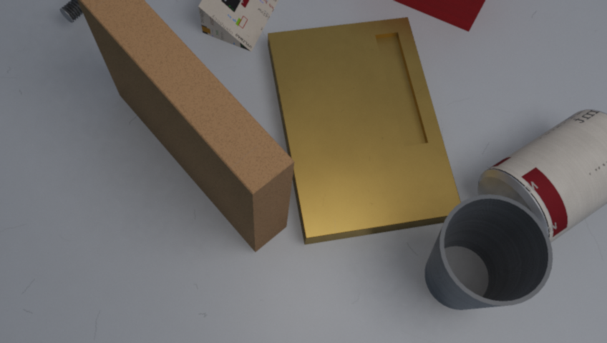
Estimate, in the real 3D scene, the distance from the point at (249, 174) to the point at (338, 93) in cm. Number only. 18.8
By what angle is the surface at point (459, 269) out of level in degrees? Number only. 0
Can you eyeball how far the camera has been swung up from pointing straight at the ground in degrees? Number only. 22
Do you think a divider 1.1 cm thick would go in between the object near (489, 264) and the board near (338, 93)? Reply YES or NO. YES.
